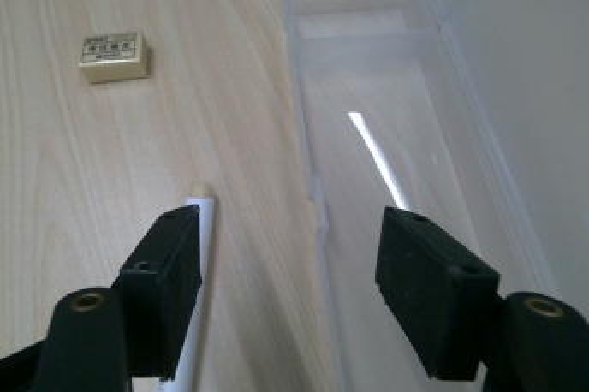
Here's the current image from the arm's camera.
To move the eraser @ (113, 62) away from the middle of the image, do I slide it left or right?
left
Compared with panning right, does panning the camera left carry more or less chance of the white cylindrical marker @ (173, 389) blocking the middle of the view?
more
Which direction should the white cylindrical marker @ (173, 389) be pushed, toward the camera or away from the camera, so it ends up the same distance from the lens as the eraser @ (113, 62)?
away from the camera
If someone denied that the eraser @ (113, 62) is nearer the camera than the white cylindrical marker @ (173, 389), would they be right or wrong?
right
